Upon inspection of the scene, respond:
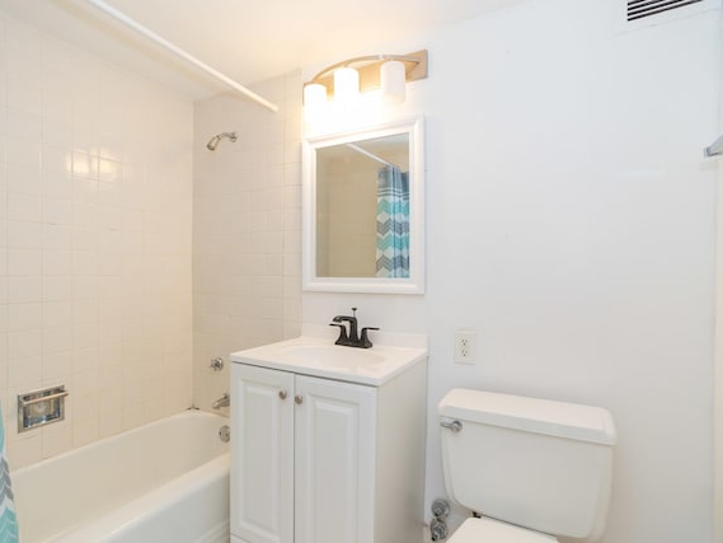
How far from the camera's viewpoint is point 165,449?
1989mm

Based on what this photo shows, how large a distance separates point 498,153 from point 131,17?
60.7 inches

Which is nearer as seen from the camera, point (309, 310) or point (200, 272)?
point (309, 310)

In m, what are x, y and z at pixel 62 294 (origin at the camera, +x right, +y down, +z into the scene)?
(-1.30, 0.10, 1.64)

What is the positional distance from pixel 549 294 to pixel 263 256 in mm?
1337

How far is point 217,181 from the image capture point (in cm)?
210

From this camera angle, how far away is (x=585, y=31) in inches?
49.7

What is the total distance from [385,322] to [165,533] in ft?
3.52

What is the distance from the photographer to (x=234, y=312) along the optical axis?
2.04 metres

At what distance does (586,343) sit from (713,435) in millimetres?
409

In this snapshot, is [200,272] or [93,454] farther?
[200,272]

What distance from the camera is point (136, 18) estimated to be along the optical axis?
1.50m

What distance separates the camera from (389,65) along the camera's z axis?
1.48m

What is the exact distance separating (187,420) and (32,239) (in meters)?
1.17

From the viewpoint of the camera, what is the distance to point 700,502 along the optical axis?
1117mm

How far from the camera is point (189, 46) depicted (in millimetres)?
1677

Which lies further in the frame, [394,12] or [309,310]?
[309,310]

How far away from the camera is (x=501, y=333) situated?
1.38 metres

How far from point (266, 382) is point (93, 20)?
1601mm

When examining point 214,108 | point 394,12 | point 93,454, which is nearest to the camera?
point 394,12

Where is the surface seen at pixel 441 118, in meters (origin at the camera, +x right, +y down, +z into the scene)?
(0.32, -0.61, 1.49)

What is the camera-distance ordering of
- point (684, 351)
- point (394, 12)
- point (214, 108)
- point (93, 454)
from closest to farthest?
1. point (684, 351)
2. point (394, 12)
3. point (93, 454)
4. point (214, 108)

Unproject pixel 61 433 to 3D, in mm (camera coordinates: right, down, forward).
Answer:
(-1305, 703, 1630)
